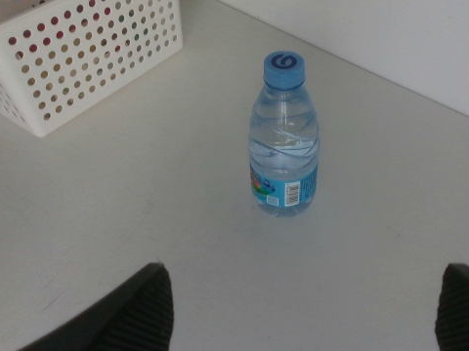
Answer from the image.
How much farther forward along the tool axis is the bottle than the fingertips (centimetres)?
Approx. 24.7 cm.
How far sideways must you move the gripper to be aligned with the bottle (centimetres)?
Left 0.8 cm.
